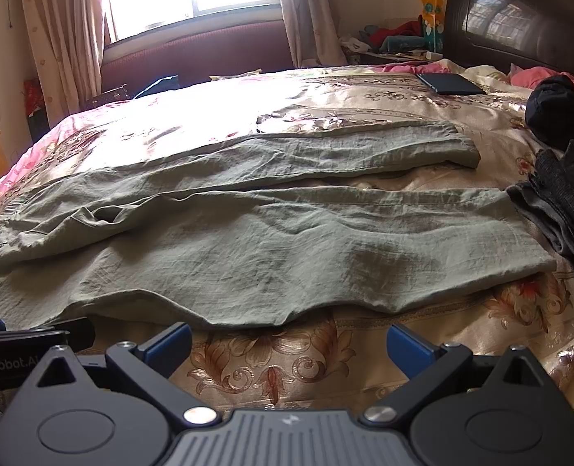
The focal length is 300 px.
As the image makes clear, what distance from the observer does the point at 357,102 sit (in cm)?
61.6

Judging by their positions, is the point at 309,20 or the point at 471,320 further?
the point at 309,20

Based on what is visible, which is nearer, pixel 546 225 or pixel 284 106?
pixel 546 225

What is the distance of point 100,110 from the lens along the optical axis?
1153 mm

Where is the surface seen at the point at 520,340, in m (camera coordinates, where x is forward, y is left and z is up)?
(0.164, -0.168, -0.074)

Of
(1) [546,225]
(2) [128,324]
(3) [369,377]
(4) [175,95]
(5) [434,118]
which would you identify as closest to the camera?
(3) [369,377]

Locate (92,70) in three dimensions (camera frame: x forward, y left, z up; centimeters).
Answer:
(164.8, 137.7, 119.2)

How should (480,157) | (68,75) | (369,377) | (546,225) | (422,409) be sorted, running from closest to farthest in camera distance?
1. (422,409)
2. (369,377)
3. (546,225)
4. (480,157)
5. (68,75)

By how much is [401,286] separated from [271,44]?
6.907 feet

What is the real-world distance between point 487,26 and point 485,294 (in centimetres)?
133.7

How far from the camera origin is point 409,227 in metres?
0.270

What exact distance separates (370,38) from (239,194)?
193.7 centimetres

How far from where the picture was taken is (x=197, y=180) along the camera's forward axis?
366 mm

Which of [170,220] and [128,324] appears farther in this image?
[170,220]

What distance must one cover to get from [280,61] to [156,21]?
3.644 ft

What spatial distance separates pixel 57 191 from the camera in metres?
0.388

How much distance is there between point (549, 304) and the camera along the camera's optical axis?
18.0 centimetres

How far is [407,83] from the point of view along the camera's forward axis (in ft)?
2.554

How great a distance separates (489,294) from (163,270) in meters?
0.266

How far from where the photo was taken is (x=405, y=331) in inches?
4.46

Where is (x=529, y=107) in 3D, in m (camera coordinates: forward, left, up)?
(0.397, -0.440, 0.240)

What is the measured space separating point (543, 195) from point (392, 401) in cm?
34.3

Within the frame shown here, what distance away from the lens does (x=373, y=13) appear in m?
1.682
